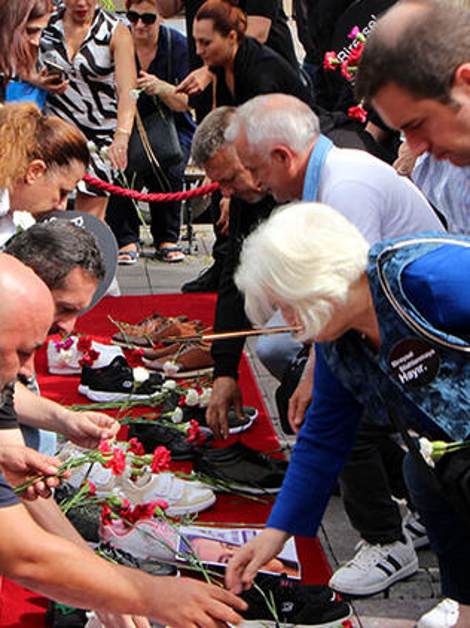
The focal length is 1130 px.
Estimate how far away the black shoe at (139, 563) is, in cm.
340.0
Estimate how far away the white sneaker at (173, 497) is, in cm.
381.2
